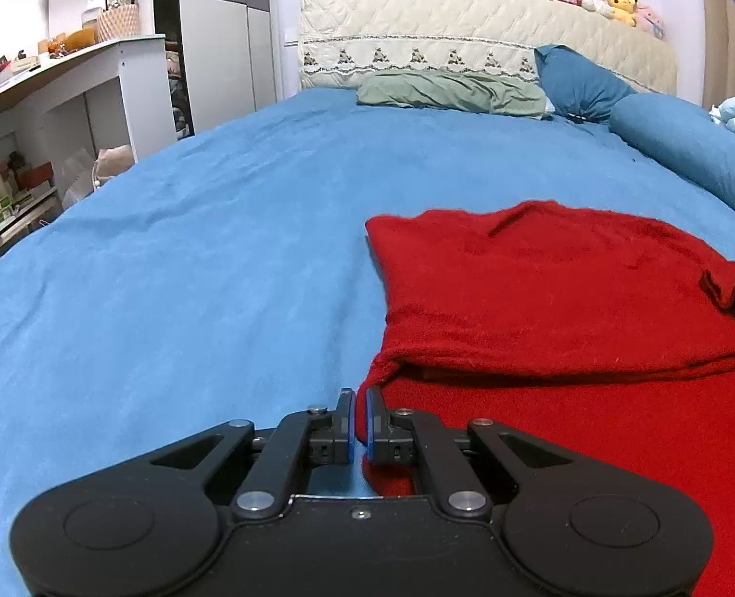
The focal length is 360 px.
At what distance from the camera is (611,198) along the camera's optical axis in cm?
38.8

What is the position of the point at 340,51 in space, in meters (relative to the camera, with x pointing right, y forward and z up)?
(-0.114, 1.357, 1.135)

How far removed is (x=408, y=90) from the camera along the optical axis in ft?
3.31

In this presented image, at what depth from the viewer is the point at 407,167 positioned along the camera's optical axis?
435 millimetres

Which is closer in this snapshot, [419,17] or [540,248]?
[540,248]

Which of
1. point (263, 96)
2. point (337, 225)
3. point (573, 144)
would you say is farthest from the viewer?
point (263, 96)

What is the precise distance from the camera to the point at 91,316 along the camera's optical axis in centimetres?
19.7

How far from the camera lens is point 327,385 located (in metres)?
0.16

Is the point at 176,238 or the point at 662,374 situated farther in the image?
the point at 176,238

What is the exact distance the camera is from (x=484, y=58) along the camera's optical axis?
1242 mm

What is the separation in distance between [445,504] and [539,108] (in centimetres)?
122.9

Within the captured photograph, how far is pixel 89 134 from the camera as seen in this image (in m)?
0.75

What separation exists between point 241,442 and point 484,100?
1.19m

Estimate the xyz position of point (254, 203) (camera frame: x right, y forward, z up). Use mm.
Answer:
(-112, 339, 97)

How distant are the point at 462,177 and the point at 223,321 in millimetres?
329

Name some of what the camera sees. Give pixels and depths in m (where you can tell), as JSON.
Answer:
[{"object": "dark blue pillow", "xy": [576, 88], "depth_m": 1.063}, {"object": "quilted headboard", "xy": [485, 44], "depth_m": 1.205}, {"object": "green pillow", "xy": [452, 91], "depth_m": 0.989}, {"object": "red knit garment", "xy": [548, 290], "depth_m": 0.210}, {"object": "blue bolster", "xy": [678, 140]}, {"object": "blue bedsheet", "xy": [197, 251], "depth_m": 0.262}]

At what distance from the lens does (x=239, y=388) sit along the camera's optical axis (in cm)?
15.6

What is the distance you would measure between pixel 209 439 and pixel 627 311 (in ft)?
0.79
